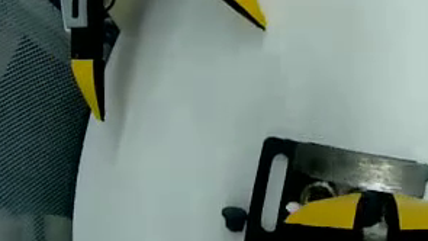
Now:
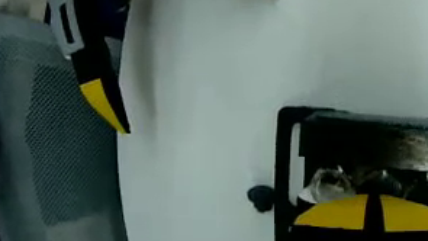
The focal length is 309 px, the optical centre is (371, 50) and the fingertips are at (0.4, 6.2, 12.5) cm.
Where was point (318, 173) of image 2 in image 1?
[306, 188]
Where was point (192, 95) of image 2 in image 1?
[170, 109]
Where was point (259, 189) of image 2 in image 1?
[232, 210]
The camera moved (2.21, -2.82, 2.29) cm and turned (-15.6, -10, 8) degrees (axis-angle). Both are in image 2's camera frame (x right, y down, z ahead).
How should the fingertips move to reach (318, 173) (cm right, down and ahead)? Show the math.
Match in image 1: (306, 188)
Lens distortion: significant, but it mostly cancels in the depth
Corrected for the turn = (306, 188) rotated by (15.6, 10, -8) degrees = (376, 98)
Shift in y = 98 - 173 = -75 px
Pixels from centre = 98 - 50 = 48 px
Depth = (focal length * move down - pixels from centre * move ahead) / shift = (309 * (-2.82) - 48 * 2.29) / (-75) = (-871.38 - 109.92) / (-75) = -981.3 / (-75) = 13.1 cm
Right of the camera ≈ -2.4 cm
Down from the camera ≈ 5.6 cm
From the fingertips = (right, down, depth) - fingertips = (-2.4, 5.6, 13.1) - (0.4, 6.2, 12.5) = (-2.8, -0.6, 0.6) cm
If I closed now, would that point be between the fingertips? maybe
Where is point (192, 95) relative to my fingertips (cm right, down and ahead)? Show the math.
Match in image 1: (170, 109)
Lens distortion: too large to triangulate
Estimated depth ≈ 20.6 cm
Right of the camera ≈ -13.8 cm
Down from the camera ≈ 3.4 cm
From the fingertips = (right, down, depth) - fingertips = (-13.8, 3.4, 20.6) - (0.4, 6.2, 12.5) = (-14.2, -2.8, 8.1) cm
If I closed now, would that point be between the fingertips? no
